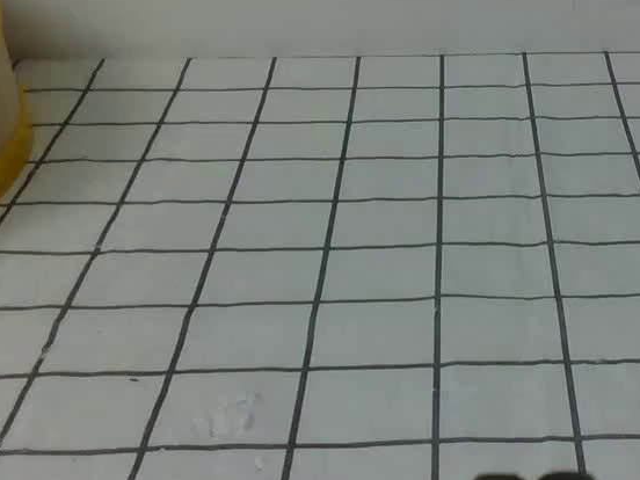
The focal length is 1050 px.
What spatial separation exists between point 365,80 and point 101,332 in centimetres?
23.7

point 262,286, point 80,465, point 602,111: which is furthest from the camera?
point 602,111

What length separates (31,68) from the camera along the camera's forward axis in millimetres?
631

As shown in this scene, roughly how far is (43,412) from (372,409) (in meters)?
0.111

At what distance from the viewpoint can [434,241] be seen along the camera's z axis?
44.3 centimetres

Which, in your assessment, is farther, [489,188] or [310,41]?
[310,41]

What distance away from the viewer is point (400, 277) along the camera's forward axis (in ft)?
1.384

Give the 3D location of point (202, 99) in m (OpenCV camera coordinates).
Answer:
(-0.061, -0.075, 0.581)

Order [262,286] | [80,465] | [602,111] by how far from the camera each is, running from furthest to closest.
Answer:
1. [602,111]
2. [262,286]
3. [80,465]

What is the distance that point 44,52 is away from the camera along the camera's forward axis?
63.5 cm

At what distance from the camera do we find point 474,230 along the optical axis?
0.447 metres

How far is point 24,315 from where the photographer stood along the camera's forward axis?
1.393ft

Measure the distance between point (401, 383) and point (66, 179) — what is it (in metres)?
0.221

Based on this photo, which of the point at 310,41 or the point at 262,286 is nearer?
the point at 262,286

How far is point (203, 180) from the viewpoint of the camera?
505 millimetres

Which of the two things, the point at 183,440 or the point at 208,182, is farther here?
the point at 208,182

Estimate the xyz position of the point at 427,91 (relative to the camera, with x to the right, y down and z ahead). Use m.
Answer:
(0.057, -0.080, 0.567)

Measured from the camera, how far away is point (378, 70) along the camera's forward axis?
0.596m

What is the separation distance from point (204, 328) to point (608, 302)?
0.504 ft

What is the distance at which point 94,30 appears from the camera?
62.3 cm

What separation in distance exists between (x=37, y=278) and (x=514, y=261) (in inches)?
7.51

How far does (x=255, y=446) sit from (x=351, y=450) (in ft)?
0.103

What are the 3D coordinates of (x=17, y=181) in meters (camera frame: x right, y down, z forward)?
(-0.137, -0.026, 0.520)
